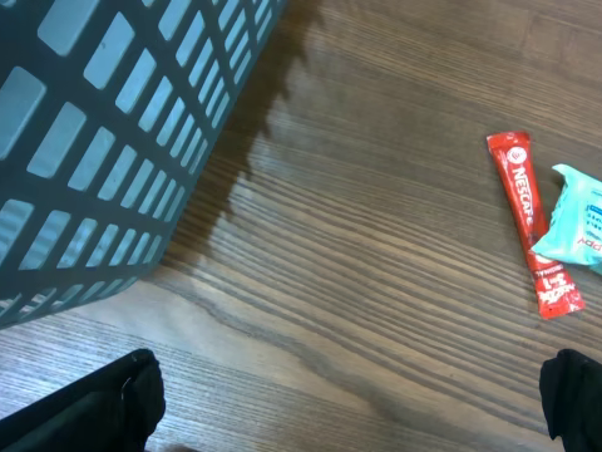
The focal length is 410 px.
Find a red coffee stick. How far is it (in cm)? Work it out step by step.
Location: (509, 145)
Opposite edges: (504, 134), (564, 315)
Size in the image = sqrt((564 - 504)^2 + (315 - 134)^2) = 191 px
True size ≈ 15.4 cm
Distance from the camera = focal length * true size / size in the image = 410 * 15.4 / 191 = 33.1 cm
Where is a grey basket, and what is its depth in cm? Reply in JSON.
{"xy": [99, 80], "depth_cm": 14.9}
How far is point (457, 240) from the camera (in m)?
0.330
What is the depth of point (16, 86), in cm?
11.6
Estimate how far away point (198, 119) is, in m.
0.261
